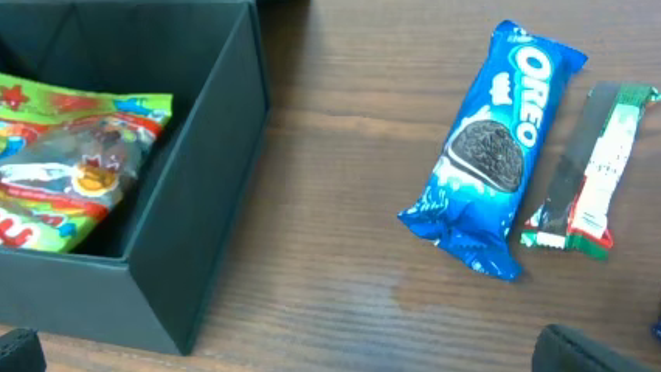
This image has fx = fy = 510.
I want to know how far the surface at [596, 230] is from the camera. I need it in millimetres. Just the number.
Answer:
243
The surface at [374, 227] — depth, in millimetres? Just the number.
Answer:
273
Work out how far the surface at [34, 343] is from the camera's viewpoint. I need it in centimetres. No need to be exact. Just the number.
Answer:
9
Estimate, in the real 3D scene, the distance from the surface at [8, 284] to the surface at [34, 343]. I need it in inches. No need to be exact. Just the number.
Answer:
5
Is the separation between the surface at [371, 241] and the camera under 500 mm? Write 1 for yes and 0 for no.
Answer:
1
